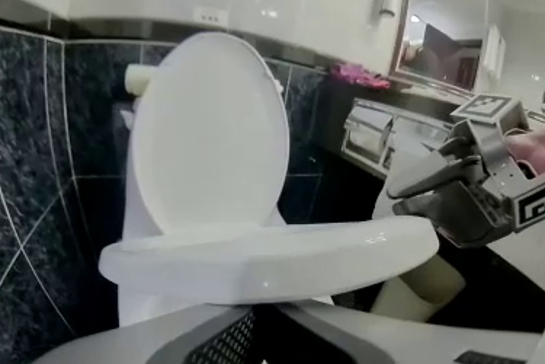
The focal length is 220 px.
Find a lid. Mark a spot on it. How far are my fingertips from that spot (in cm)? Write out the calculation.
Where the fingertips would meet: pixel (278, 282), depth ≈ 11.0 cm
Lid: pixel (211, 137), depth ≈ 47.2 cm
Forward = object depth - fingertip depth = 47.2 - 11.0 = 36.2 cm
Right of the fingertips ≈ -12.3 cm
Down from the fingertips ≈ -15.1 cm
Straight-line distance = √(forward² + right² + down²) = √(36.2² + (-12.3)² + (-15.1)²) = 41.1 cm
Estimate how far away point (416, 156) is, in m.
0.438
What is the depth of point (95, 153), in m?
0.584
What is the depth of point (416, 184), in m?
0.221
